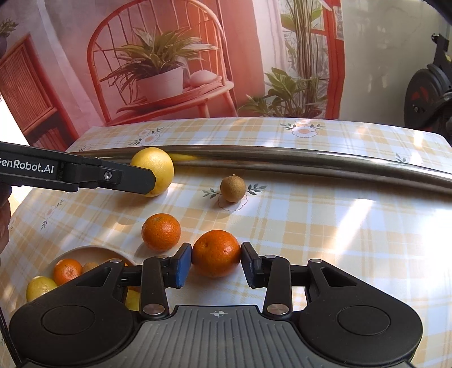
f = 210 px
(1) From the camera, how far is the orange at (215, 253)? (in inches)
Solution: Somewhere near 5.0in.
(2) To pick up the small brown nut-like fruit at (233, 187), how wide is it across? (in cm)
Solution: 2.6cm, roughly.
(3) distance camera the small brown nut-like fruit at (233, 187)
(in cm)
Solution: 20.7cm or so.
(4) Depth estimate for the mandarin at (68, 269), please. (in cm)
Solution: Looks like 16.4cm.
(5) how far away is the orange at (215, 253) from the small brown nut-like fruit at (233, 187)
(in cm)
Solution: It comes to 9.3cm.
